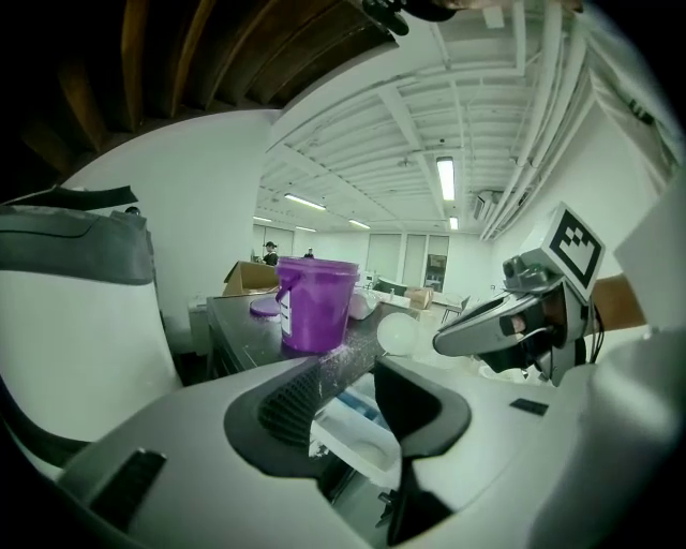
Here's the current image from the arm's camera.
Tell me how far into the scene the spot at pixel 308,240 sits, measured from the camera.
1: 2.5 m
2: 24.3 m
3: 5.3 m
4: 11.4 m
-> 3
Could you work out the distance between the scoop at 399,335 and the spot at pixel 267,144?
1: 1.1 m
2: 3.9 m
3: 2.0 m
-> 3
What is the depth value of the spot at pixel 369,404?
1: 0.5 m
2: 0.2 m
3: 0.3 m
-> 2
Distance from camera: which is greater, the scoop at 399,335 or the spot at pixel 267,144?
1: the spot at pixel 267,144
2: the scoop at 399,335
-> 1
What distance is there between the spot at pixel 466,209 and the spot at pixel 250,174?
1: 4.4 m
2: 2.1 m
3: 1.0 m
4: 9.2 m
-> 1
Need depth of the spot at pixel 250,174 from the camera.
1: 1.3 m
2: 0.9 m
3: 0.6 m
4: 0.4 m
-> 1
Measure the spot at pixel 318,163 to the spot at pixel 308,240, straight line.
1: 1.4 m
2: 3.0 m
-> 2
